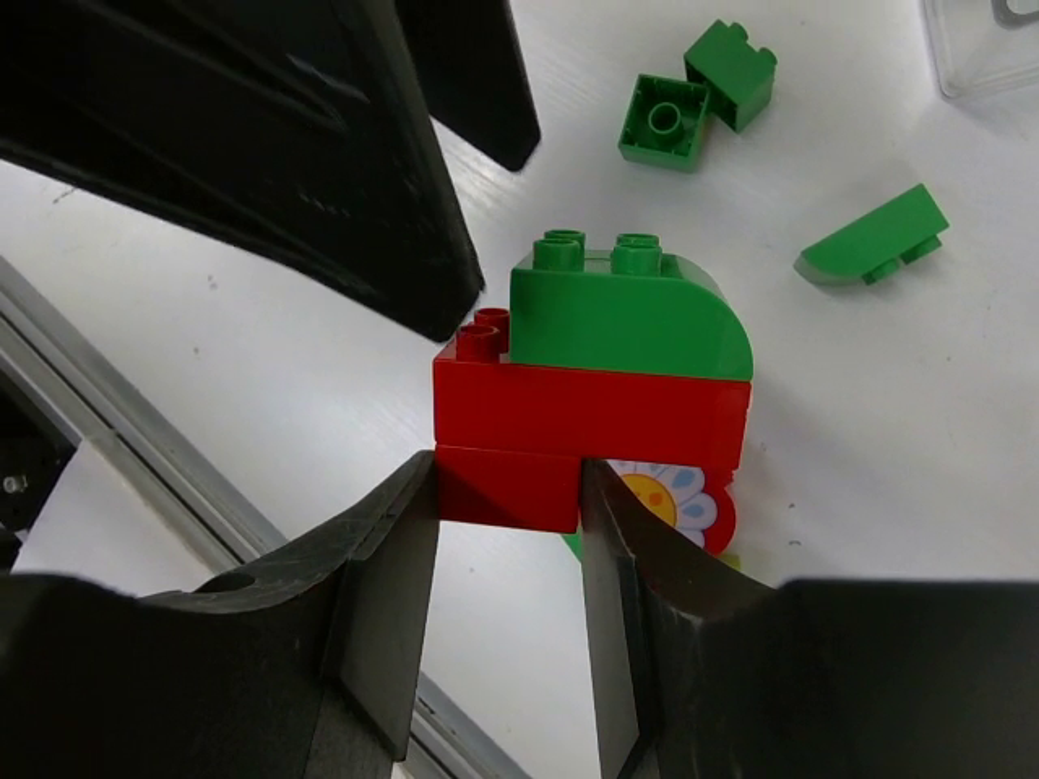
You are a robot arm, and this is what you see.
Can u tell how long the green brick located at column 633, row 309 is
42 mm
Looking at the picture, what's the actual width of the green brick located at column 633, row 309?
28 mm
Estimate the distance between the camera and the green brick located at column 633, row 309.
121 mm
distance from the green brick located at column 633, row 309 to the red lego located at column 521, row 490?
45 mm
